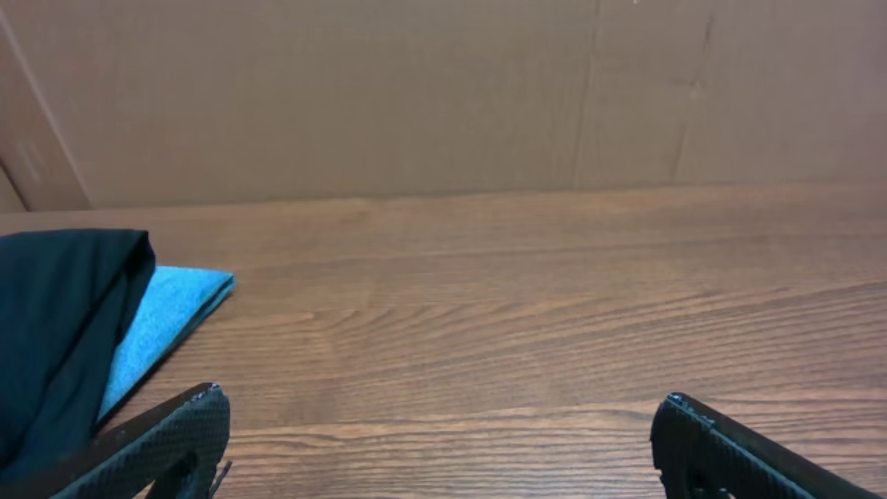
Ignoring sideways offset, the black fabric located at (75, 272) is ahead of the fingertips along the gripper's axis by 8.5 inches.
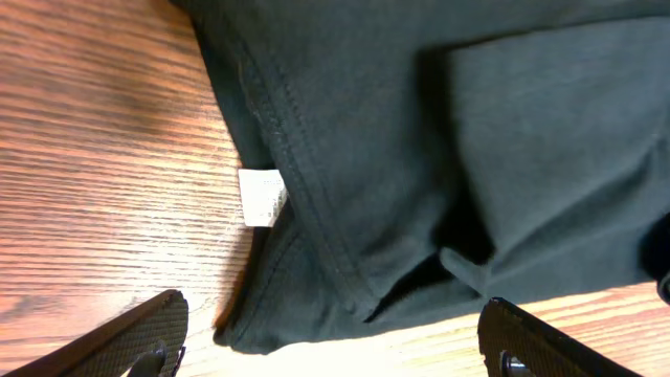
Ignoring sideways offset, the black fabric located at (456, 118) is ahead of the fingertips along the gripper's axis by 3.1 inches.
